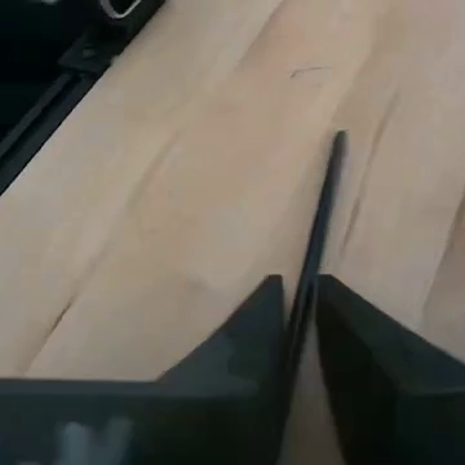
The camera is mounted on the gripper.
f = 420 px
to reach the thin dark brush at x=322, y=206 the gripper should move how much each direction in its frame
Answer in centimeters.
right by 0.3 cm, up by 2.8 cm, back by 0.3 cm
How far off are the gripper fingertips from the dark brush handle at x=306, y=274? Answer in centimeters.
2.0 cm
